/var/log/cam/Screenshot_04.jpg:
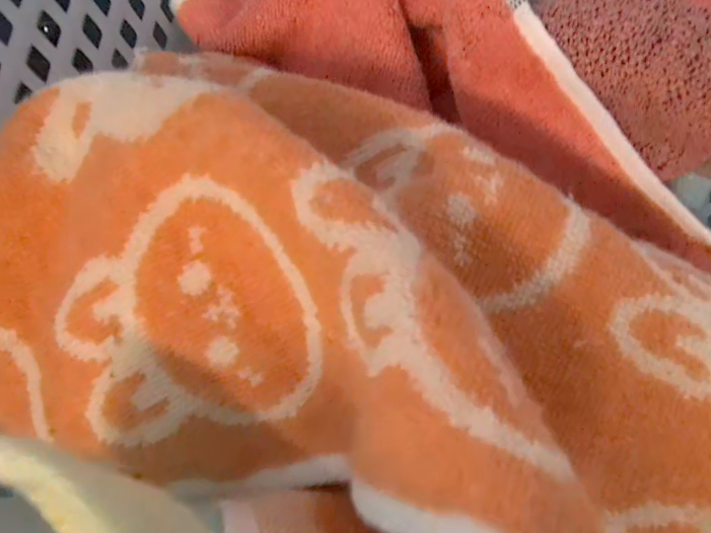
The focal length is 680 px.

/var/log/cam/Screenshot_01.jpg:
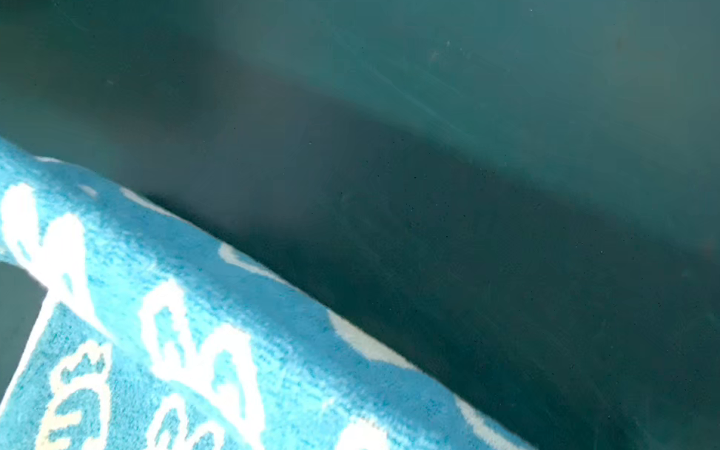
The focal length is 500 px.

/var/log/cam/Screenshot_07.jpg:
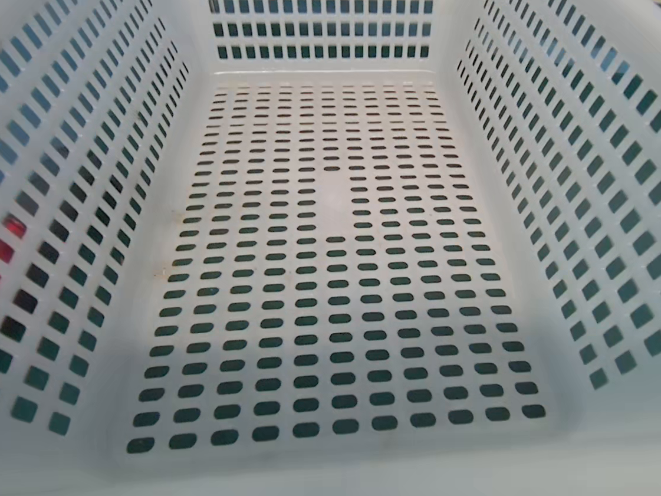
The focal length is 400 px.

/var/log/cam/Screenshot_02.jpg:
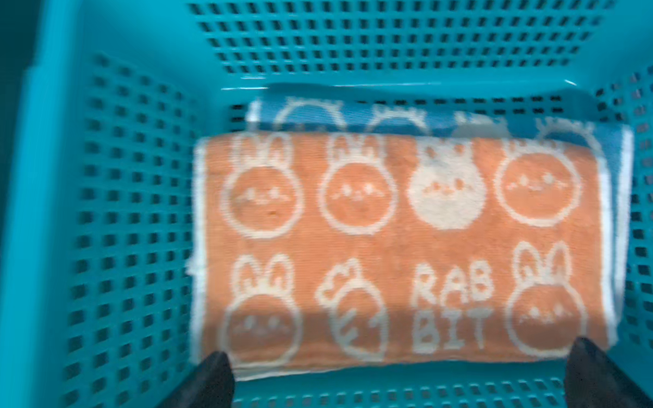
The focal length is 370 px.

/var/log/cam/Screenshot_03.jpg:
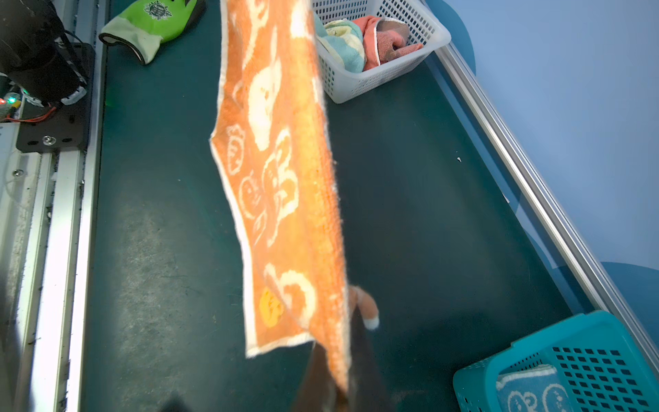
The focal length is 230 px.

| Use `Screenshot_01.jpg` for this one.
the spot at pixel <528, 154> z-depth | 18.2 centimeters |
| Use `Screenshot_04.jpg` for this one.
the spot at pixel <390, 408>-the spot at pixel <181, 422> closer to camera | the spot at pixel <390, 408> |
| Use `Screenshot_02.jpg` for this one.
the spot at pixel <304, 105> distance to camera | 24.7 centimeters |
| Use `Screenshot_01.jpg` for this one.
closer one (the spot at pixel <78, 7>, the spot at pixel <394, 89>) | the spot at pixel <394, 89> |
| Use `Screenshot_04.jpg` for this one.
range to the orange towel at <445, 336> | 12.4 centimeters |
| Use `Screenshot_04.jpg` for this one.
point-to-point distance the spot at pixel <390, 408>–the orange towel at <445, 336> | 1.6 centimeters |
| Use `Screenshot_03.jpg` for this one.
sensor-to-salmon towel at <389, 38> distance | 49.4 centimeters |
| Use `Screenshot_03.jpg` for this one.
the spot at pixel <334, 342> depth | 6.8 centimeters |
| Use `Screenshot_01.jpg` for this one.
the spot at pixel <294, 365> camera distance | 12.1 centimeters |
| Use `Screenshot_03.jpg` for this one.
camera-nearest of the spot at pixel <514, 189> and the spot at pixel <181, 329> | the spot at pixel <181, 329> |
